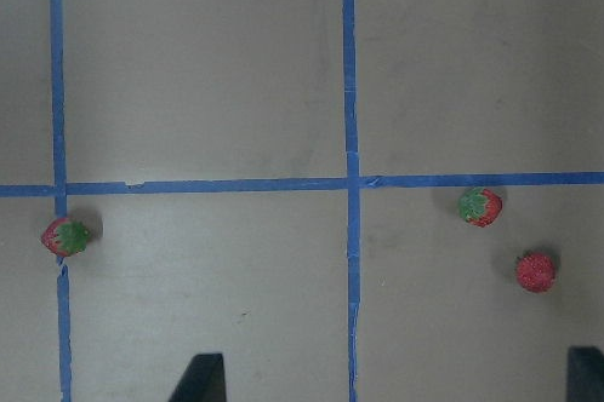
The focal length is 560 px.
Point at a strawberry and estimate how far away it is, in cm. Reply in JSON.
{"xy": [66, 237], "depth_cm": 43.6}
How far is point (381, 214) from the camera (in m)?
0.467
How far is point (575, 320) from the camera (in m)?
0.471
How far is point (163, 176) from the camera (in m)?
0.465
